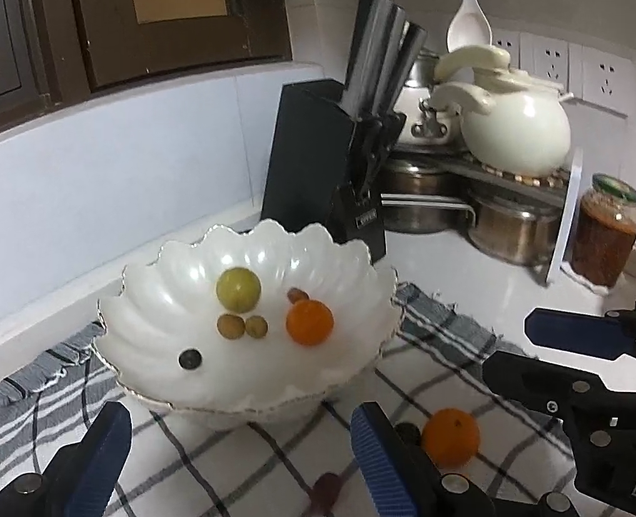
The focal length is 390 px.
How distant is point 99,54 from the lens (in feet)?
1.23

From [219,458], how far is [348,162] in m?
0.31

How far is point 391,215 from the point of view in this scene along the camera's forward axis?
57.4 cm

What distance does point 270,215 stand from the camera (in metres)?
0.52

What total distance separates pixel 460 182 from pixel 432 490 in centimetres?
53.1

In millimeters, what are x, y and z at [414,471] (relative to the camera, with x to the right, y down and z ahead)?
(25, 49, 79)

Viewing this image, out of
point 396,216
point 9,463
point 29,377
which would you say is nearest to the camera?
point 9,463

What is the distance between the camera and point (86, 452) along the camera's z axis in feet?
0.23

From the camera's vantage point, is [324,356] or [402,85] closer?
[324,356]

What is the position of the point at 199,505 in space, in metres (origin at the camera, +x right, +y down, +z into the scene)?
(-0.079, 0.176, 0.224)

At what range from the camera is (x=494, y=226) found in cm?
50.1

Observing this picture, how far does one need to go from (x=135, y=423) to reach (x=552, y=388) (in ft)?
1.03

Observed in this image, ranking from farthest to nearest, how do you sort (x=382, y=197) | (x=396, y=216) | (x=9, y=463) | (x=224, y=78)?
(x=396, y=216)
(x=382, y=197)
(x=224, y=78)
(x=9, y=463)

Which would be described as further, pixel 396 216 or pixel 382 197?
pixel 396 216

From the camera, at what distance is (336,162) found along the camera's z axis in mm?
406

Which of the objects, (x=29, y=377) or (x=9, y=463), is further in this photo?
(x=29, y=377)

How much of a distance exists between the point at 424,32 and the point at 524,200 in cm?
24.4

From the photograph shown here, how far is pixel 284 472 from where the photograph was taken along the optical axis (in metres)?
0.25

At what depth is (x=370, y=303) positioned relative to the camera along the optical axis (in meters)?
0.37

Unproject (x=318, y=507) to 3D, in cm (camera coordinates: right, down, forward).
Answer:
(0.7, 16.8, 22.4)

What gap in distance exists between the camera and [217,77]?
0.46 metres

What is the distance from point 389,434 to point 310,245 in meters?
0.36

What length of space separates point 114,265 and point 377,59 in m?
0.38
